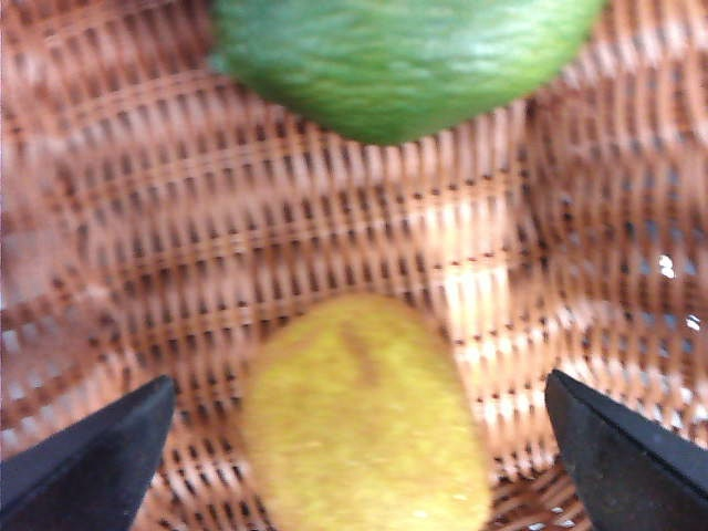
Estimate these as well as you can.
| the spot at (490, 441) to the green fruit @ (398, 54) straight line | 12.3 cm |
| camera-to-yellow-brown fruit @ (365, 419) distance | 10.6 cm |
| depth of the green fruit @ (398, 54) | 9.4 cm |
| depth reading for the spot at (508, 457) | 16.4 cm |
